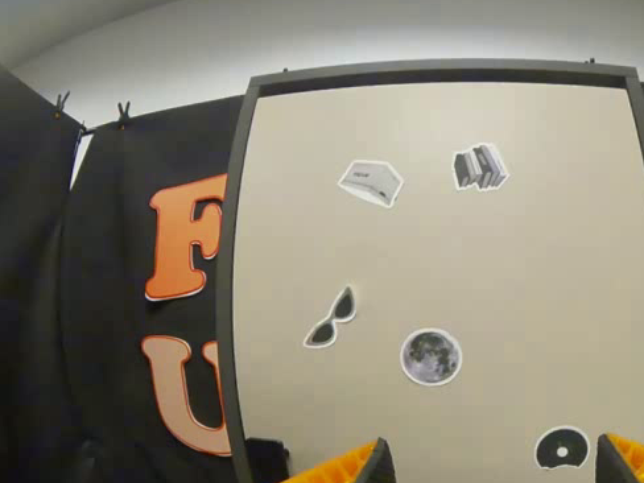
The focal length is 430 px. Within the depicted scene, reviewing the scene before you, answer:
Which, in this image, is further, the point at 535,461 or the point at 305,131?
the point at 305,131

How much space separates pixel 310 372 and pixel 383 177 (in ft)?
0.606

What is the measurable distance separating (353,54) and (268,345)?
143.3 centimetres

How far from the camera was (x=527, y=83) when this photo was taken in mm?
340

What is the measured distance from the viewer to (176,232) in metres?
1.162

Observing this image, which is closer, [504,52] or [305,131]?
[305,131]

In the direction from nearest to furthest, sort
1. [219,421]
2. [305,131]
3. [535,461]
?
1. [535,461]
2. [305,131]
3. [219,421]

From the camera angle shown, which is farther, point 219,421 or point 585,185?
point 219,421

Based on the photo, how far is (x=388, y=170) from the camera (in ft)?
1.142

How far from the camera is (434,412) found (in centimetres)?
28.2

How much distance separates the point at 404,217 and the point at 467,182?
60mm

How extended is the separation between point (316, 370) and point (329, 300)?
62mm

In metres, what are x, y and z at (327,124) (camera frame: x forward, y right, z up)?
(0.379, -0.001, 0.118)

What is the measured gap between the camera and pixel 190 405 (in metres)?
1.023

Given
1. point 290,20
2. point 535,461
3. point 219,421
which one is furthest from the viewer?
point 290,20

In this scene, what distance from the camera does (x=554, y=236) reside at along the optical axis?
11.48 inches

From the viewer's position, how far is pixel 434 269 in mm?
313

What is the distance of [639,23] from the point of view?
4.087 feet

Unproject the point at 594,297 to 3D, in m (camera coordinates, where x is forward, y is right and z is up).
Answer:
(0.268, 0.197, -0.048)

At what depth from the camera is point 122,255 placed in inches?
47.40

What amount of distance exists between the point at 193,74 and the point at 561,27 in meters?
1.488

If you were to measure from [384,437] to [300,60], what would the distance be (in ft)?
5.092

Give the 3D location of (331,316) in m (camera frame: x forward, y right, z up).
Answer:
(0.327, 0.006, -0.064)
